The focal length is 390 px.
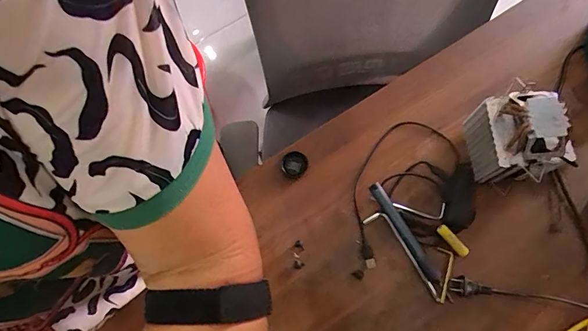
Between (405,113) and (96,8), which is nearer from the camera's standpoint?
(96,8)

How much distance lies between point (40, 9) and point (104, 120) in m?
0.050

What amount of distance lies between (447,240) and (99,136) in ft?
1.586

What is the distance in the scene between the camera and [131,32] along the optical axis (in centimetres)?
17.3

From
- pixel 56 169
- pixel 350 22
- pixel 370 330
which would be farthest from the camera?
pixel 350 22

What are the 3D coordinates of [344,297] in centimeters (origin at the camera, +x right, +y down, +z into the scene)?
(6.9, 17.9, 53.6)

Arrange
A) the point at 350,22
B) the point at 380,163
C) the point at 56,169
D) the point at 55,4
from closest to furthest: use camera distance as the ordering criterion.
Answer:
1. the point at 55,4
2. the point at 56,169
3. the point at 380,163
4. the point at 350,22

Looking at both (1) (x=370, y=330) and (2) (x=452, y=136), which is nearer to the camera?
(1) (x=370, y=330)

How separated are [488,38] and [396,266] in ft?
1.346

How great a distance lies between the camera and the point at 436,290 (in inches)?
20.98

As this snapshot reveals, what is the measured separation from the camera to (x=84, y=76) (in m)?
0.163

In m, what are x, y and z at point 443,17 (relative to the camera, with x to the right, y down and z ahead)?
(0.273, -0.270, 0.718)

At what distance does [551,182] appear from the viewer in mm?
565

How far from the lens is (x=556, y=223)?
56.2 centimetres

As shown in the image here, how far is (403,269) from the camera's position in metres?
0.545

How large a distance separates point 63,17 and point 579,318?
636 millimetres

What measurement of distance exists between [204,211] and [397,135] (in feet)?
1.391

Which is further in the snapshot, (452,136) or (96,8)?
(452,136)

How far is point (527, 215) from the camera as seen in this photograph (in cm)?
57.1

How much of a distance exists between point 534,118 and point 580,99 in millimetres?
229

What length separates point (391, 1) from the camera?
2.371 ft

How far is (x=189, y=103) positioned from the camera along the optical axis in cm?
21.9

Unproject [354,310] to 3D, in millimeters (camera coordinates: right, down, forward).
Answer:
(81, 196, 533)
